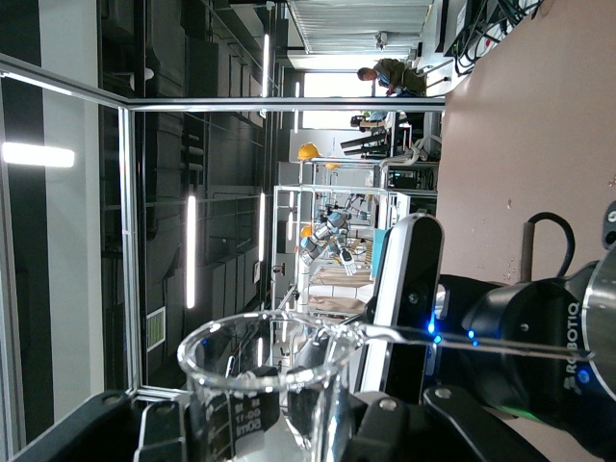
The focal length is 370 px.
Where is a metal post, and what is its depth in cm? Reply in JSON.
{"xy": [125, 115], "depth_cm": 136.9}
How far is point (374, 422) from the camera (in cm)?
10.2
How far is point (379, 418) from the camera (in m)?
0.10
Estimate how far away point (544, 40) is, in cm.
55.5
